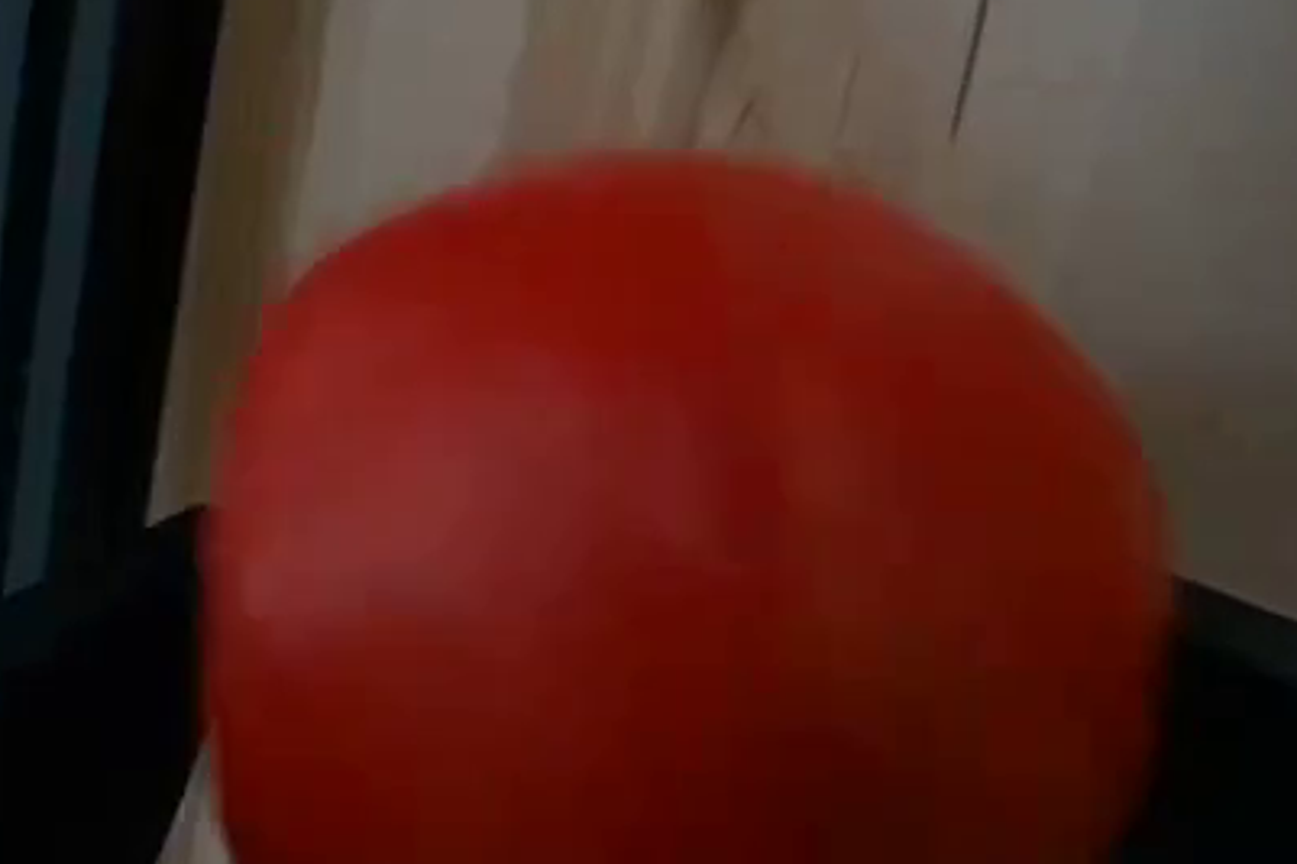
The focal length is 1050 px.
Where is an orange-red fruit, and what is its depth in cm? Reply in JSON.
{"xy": [690, 584], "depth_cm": 6.3}
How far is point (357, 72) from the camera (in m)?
0.129
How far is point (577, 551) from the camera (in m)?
0.064
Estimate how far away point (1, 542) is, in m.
0.138
